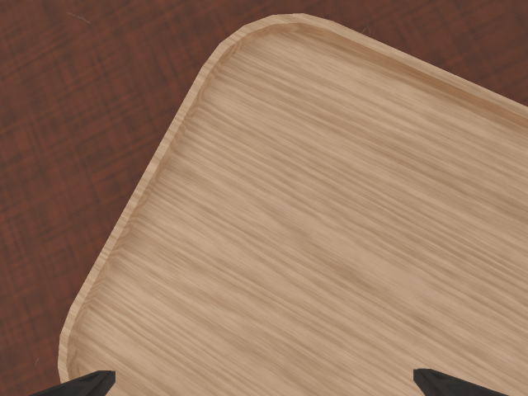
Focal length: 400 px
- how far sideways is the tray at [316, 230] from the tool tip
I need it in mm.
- right: 25 mm
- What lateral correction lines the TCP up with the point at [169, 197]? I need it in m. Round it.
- left: 0.05 m
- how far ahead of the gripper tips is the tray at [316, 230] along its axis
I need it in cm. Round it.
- 6 cm
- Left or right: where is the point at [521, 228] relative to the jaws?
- right
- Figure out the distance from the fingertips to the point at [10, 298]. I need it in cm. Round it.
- 16 cm
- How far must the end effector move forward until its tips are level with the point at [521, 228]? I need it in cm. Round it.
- 4 cm
